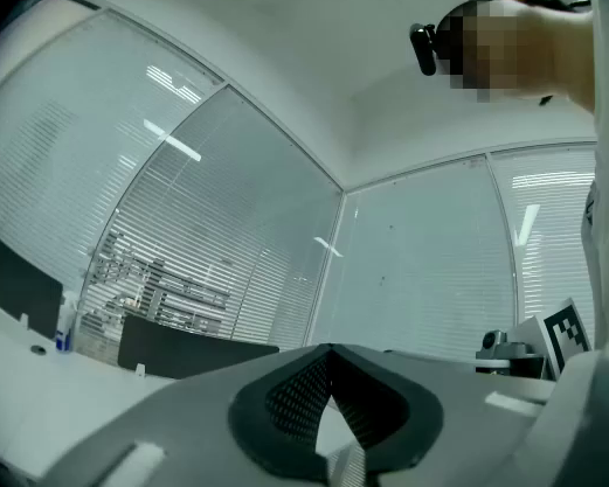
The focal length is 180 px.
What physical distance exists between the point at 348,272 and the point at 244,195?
31.50 inches

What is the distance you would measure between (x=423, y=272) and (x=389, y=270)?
19.7 cm

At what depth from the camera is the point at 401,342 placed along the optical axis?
0.70m

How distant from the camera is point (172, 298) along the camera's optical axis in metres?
0.69

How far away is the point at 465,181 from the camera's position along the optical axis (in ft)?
2.54

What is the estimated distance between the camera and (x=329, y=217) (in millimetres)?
1396

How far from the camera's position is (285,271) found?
108.8cm

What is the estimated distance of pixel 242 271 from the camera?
0.92 m

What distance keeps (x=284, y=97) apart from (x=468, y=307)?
1.80 metres

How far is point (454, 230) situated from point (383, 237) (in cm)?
42.2

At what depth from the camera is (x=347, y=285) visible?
1102mm

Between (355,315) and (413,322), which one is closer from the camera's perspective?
(413,322)

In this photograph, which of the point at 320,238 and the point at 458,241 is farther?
the point at 320,238

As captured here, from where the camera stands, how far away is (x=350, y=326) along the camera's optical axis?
37.66 inches

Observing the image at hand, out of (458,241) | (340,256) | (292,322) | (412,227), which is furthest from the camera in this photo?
(340,256)

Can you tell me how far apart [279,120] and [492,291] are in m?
1.58

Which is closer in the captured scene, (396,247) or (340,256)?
(396,247)

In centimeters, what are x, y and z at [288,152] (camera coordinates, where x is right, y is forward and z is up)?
(-12.6, 119.4, 64.3)

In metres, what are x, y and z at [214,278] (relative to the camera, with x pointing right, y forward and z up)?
(-0.443, 0.822, -0.164)

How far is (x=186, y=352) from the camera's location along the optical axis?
647mm

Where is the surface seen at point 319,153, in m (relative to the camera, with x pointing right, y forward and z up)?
(0.111, 1.387, 0.746)

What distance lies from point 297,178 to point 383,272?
0.86 meters

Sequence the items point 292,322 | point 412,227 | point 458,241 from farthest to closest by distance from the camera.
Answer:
point 292,322
point 412,227
point 458,241
